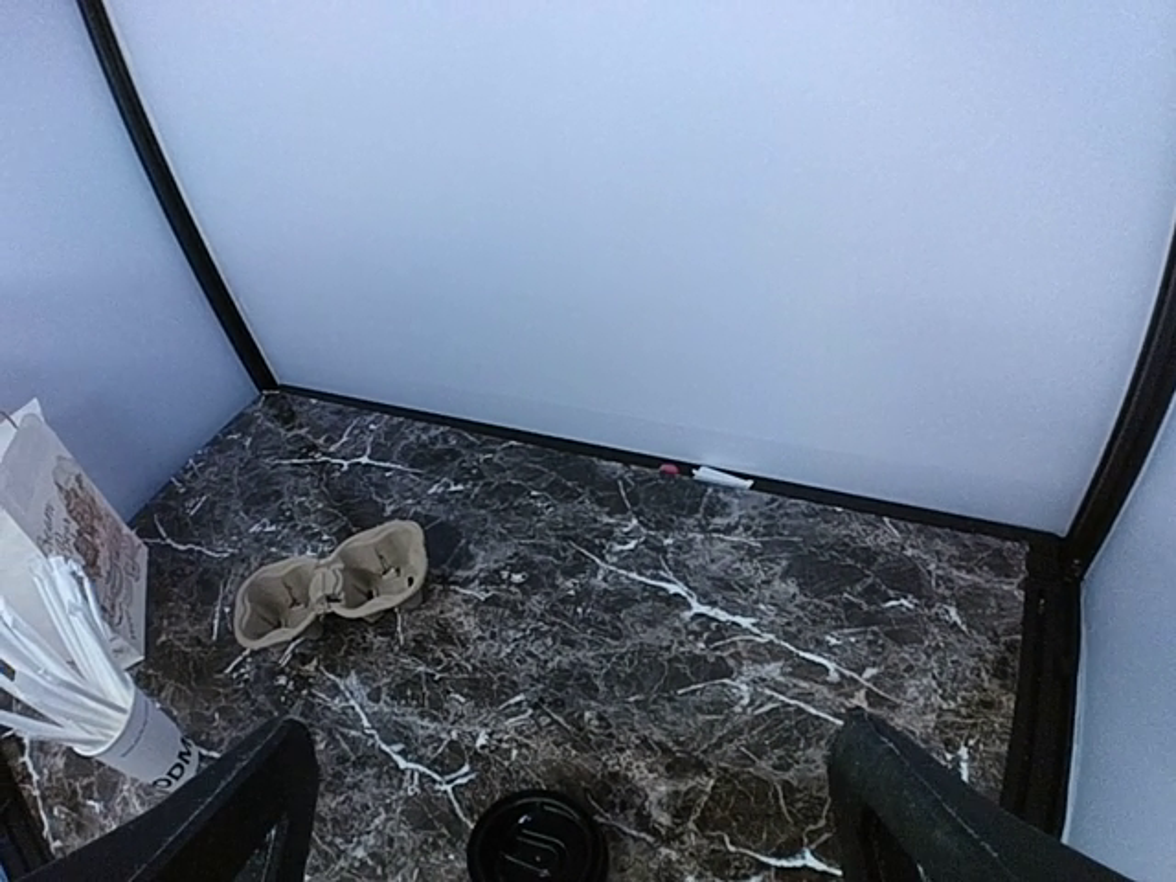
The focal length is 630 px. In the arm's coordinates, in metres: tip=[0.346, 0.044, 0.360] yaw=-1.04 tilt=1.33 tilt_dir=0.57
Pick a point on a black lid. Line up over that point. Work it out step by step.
Black lid: pixel (533, 836)
Going straight down, the gripper lands: below the image
Error right in the image ≈ -0.089 m
Error up in the image ≈ 0.073 m
Image right, in the arm's axes = (cos(yaw), sin(yaw)) = (cos(-1.04), sin(-1.04)) = (0.506, -0.862)
Image up, in the arm's axes = (-sin(yaw), cos(yaw)) = (0.862, 0.506)
Move = error right × image right + error up × image up = -0.089 × (0.506, -0.862) + 0.073 × (0.862, 0.506) = (0.018, 0.114) m
Goal = tip + move = (0.346, 0.044) + (0.018, 0.114) = (0.364, 0.158) m
Length of the move = √(0.018² + 0.114²) = 0.115 m
Lined up before the move (within 0.02 m)? 0.115 ≥ 0.02, so no
